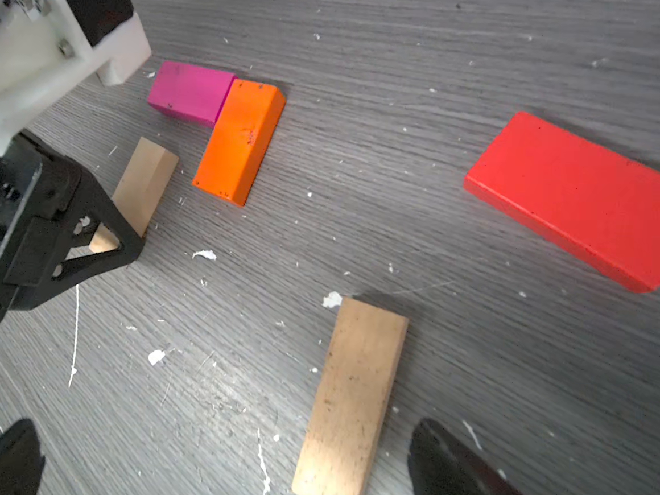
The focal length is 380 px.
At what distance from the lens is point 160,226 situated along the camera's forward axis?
21.6cm

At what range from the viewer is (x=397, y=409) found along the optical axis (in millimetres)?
165

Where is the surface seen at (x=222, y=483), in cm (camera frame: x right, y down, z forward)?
(-5.1, 10.3, 18.0)

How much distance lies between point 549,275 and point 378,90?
3.91 inches

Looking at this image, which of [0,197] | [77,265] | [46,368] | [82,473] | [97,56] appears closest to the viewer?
[0,197]

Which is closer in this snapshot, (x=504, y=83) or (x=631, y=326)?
(x=631, y=326)

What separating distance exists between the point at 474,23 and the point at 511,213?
82mm

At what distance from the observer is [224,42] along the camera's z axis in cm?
22.5

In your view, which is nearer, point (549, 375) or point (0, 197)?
point (0, 197)

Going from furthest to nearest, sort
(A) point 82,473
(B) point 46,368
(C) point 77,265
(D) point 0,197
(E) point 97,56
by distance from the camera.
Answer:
(B) point 46,368 > (A) point 82,473 > (C) point 77,265 > (E) point 97,56 > (D) point 0,197

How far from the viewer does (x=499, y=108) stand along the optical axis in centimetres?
17.4

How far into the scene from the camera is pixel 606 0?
17.0cm

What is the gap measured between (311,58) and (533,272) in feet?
0.449

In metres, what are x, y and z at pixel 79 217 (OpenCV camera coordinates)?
(-0.110, -0.012, 0.147)

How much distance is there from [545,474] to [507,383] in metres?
0.026

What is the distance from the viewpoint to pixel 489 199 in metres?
0.163

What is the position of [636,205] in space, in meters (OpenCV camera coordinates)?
(0.091, -0.013, 0.145)

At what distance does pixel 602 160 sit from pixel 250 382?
0.512 feet

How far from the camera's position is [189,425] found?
190mm

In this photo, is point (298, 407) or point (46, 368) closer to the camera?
point (298, 407)

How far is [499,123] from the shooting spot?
173mm

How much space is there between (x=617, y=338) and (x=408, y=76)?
0.391ft

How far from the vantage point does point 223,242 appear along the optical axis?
20.1cm
